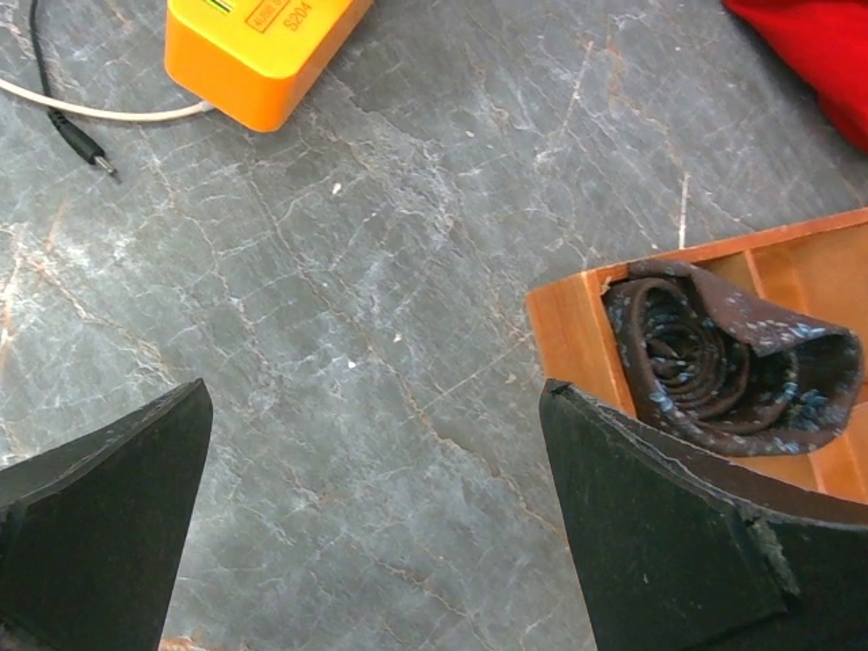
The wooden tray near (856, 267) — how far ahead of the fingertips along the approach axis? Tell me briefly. Close to 12.9 cm.
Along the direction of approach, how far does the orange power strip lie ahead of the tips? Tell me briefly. Approx. 11.3 cm.
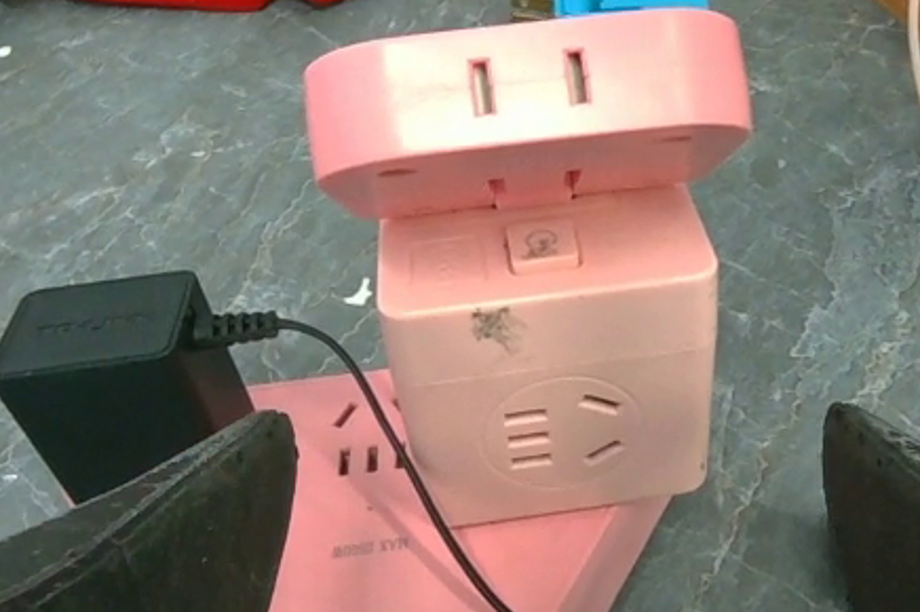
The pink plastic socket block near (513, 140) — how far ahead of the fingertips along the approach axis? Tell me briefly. Close to 1.4 cm.
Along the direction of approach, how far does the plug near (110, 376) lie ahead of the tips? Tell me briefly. Approx. 1.6 cm.
